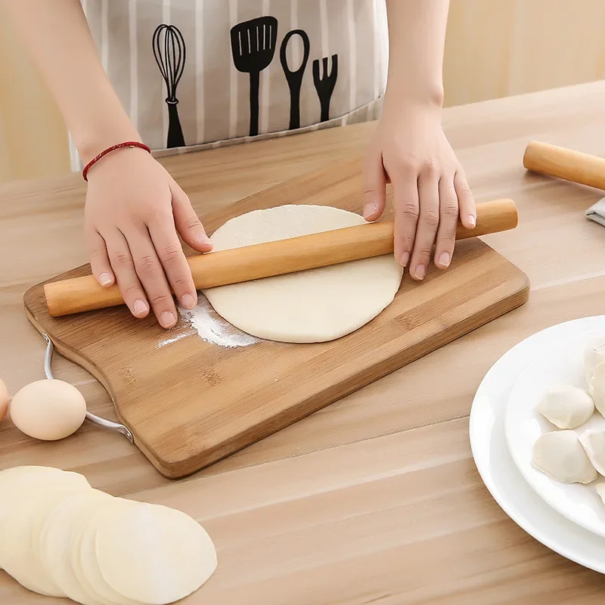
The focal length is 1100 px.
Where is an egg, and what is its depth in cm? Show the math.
Pixel: (48, 410)
Opposite edges: (10, 411), (85, 408)
Size in pixels = √((85 − 10)² + (411 − 408)²) = 75 px
Real size ≈ 5.5 cm
Depth = focal length × real size / size in pixels = 1100 × 5.5 / 75 = 80.7 cm
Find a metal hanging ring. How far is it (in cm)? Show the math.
Pixel: (88, 414)
Opposite edges: (42, 332), (131, 442)
Size in pixels = √((131 − 42)² + (442 − 332)²) = 141 px
Real size ≈ 10.7 cm
Depth = focal length × real size / size in pixels = 1100 × 10.7 / 141 = 83.5 cm
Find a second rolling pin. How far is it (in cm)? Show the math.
Pixel: (274, 260)
Opposite edges: (48, 302), (516, 215)
Size in pixels = √((516 − 48)² + (302 − 215)²) = 476 px
Real size ≈ 40.5 cm
Depth = focal length × real size / size in pixels = 1100 × 40.5 / 476 = 93.6 cm
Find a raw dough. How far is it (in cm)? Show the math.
Pixel: (303, 290)
Opposite edges: (214, 249), (394, 294)
Size in pixels = √((394 − 214)² + (294 − 249)²) = 186 px
Real size ≈ 15.6 cm
Depth = focal length × real size / size in pixels = 1100 × 15.6 / 186 = 92.3 cm
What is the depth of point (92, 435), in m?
0.83
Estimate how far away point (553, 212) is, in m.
1.04
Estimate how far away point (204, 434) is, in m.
0.81
